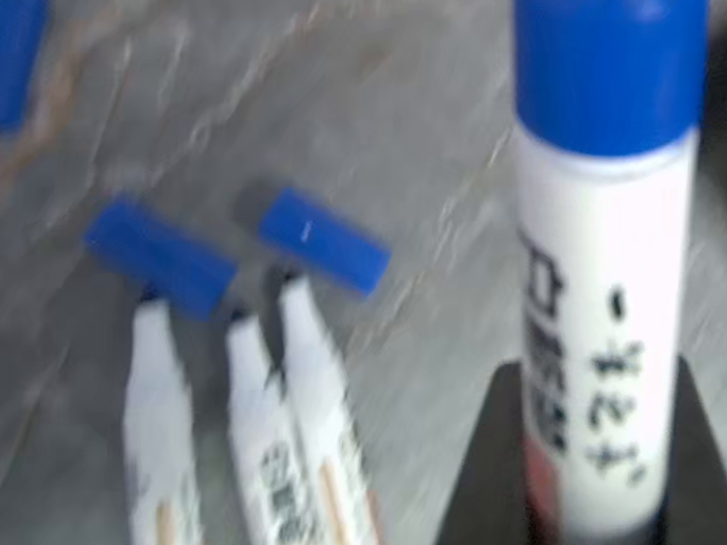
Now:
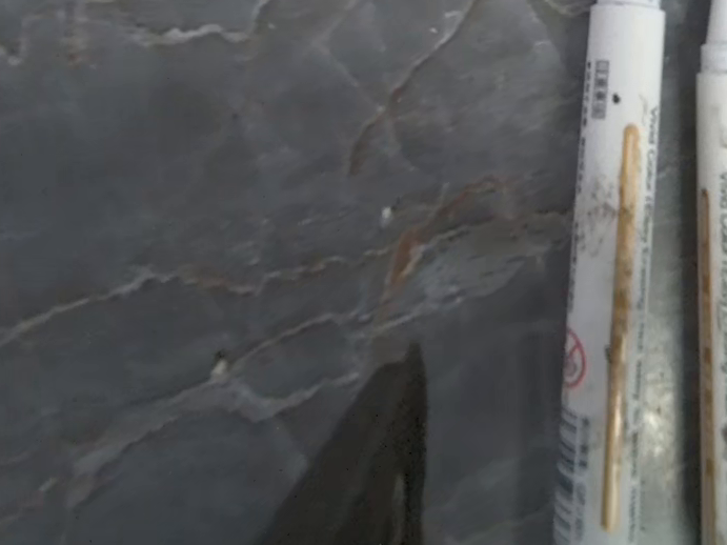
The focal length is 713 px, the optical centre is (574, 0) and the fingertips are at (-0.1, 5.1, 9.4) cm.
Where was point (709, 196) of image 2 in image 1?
[249, 522]
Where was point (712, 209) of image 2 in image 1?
[252, 532]
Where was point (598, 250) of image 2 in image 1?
out of view
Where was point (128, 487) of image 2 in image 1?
out of view
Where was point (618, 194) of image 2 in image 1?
out of view
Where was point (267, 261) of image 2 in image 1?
out of view
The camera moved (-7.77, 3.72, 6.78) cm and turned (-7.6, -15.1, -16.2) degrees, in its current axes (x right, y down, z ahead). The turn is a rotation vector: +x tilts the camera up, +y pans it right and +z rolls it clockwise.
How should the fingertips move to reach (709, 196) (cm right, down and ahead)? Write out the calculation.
Same point in image 1: (249, 522)
Lens distortion: small
Without the rotation = (249, 522) rotated by (7.6, 15.1, 16.2) degrees = (372, 283)
Parallax in x = 372 - 709 = -337 px
Pixels from centre = 372 - 574 = -202 px
Depth = (focal length · move right - pixels from centre · move ahead) / parallax = (713 · (-7.77) - (-202) · 6.78) / (-337) = (-5540.01 - (-1369.56)) / (-337) = -4170.45 / (-337) = 12.4 cm
Right of the camera ≈ 2.4 cm
Down from the camera ≈ 3.2 cm
From the fingertips = (right, down, depth) - fingertips = (2.4, 3.2, 12.4) - (-0.1, 5.1, 9.4) = (2.5, -1.9, 3.0) cm
Between the fingers? no
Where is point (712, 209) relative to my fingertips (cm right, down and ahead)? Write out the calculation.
Same point in image 1: (252, 532)
Lens distortion: small
Without the rotation = (252, 532) rotated by (7.6, 15.1, 16.2) degrees = (372, 292)
Parallax in x = 372 - 712 = -340 px
Pixels from centre = 372 - 574 = -202 px
Depth = (focal length · move right - pixels from centre · move ahead) / parallax = (713 · (-7.77) - (-202) · 6.78) / (-340) = (-5540.01 - (-1369.56)) / (-340) = -4170.45 / (-340) = 12.3 cm
Right of the camera ≈ 2.4 cm
Down from the camera ≈ 3.4 cm
From the fingertips = (right, down, depth) - fingertips = (2.4, 3.4, 12.3) - (-0.1, 5.1, 9.4) = (2.5, -1.7, 2.9) cm
Between the fingers? no
